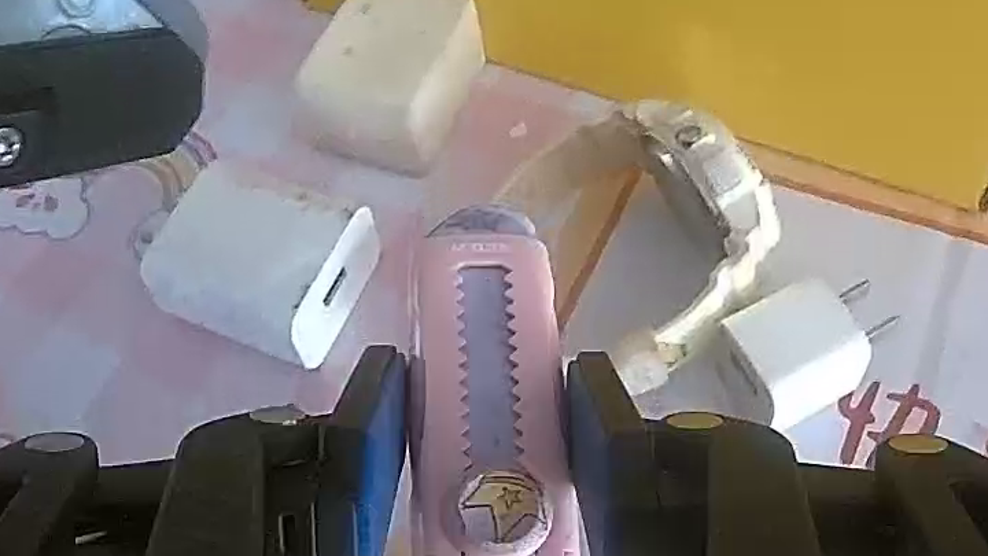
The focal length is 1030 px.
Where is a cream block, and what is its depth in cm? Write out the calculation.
Location: (391, 77)
Edges: (322, 33), (461, 109)
Size in pixels = sqrt((461 - 322)^2 + (109 - 33)^2) = 158 px
Actual size: about 4.9 cm
Depth = focal length * actual size / size in pixels = 1030 * 4.9 / 158 = 31.9 cm
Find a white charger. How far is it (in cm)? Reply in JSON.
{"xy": [261, 269], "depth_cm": 25.8}
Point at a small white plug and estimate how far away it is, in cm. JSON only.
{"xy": [796, 352], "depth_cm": 22.6}
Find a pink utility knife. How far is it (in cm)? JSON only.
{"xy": [494, 427], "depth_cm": 12.7}
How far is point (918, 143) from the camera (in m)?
0.262
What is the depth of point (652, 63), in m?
0.295
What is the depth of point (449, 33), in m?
0.305
